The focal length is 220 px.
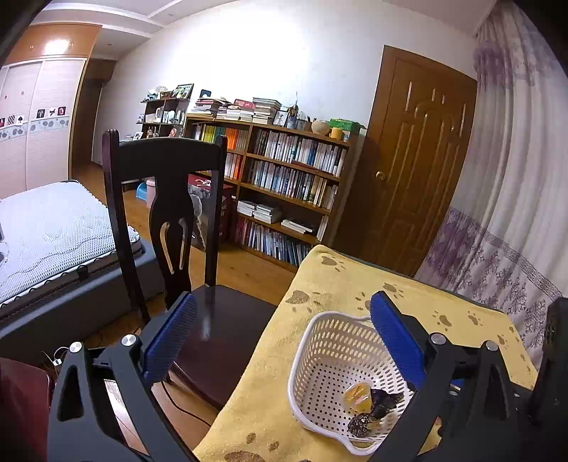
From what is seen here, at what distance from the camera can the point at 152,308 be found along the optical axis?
3.528 feet

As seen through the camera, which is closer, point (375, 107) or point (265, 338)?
point (265, 338)

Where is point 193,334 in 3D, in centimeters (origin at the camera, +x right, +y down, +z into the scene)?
(-26.5, 30.3, 56.8)

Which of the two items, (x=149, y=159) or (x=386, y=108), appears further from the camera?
(x=386, y=108)

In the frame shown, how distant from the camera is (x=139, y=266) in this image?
3.179 feet

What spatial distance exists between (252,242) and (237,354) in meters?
1.429

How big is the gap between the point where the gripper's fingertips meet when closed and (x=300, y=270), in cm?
33.6

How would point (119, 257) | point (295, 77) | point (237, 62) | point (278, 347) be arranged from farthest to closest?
point (237, 62) → point (295, 77) → point (119, 257) → point (278, 347)

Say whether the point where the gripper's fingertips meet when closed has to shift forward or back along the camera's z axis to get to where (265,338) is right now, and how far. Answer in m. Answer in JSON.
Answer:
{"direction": "forward", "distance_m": 0.147}

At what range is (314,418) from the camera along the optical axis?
178mm

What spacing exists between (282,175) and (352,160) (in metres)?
0.573

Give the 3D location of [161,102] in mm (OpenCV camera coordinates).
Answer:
(-1557, -1676, 2136)

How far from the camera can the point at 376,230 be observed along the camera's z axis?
1682mm

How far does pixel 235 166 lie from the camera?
6.034ft

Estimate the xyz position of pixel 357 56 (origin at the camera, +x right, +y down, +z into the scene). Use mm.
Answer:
(632, -1473, 1303)

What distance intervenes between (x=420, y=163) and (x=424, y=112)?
43.2 cm

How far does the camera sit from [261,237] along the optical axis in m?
1.902

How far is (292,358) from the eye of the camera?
25.0 centimetres

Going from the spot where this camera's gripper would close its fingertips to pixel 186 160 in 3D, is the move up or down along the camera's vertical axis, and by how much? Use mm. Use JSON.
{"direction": "up", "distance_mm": 234}

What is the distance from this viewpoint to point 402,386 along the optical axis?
19.4cm

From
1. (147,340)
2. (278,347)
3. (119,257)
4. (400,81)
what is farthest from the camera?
(400,81)

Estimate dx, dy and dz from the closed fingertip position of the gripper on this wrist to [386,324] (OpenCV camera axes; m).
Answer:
(0.050, 0.009, -0.042)

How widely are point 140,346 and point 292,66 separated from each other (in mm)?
2131

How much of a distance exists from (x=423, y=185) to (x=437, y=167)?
194mm

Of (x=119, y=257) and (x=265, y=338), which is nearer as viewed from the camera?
(x=265, y=338)

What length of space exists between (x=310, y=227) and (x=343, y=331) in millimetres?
1546

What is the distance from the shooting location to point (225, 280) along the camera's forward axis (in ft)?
5.023
